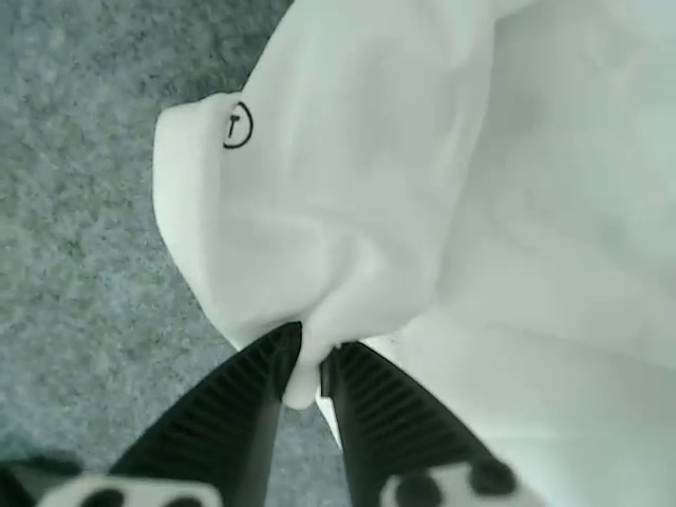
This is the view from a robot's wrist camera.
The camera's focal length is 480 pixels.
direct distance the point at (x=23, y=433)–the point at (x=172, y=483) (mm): 125
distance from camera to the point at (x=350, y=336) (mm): 130
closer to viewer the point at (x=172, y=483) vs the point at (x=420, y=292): point at (x=172, y=483)
